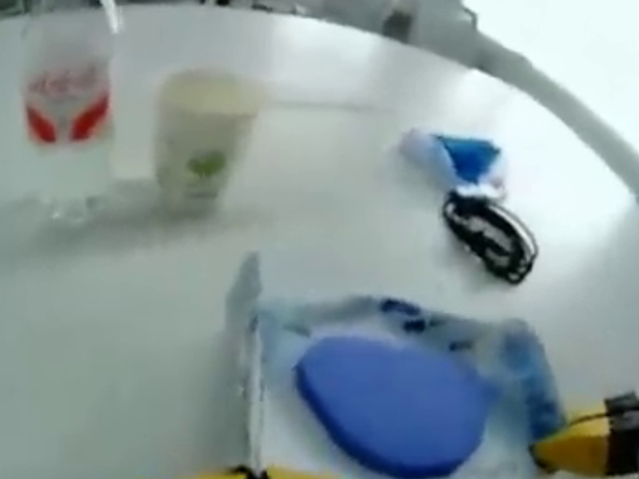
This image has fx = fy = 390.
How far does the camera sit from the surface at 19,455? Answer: 107 millimetres.
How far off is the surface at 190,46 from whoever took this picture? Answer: 519 millimetres.
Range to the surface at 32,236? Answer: 190 millimetres.
